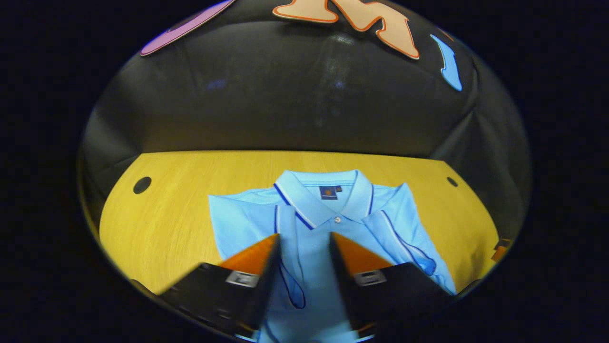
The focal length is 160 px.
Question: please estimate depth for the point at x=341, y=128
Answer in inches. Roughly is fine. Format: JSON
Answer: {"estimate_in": 12}

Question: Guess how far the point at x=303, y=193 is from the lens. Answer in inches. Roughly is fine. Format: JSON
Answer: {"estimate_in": 9}

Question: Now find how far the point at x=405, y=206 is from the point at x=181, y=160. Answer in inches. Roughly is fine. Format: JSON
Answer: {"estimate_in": 17}

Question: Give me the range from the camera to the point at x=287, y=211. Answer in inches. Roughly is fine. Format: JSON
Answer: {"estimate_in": 7}

